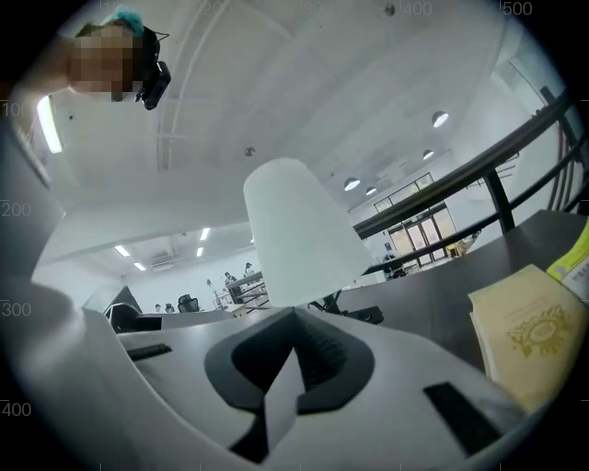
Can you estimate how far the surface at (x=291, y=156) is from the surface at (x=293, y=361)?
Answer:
3.82 metres
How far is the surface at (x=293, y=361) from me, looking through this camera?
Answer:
0.32 metres
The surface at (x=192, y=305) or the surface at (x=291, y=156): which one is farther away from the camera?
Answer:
the surface at (x=291, y=156)
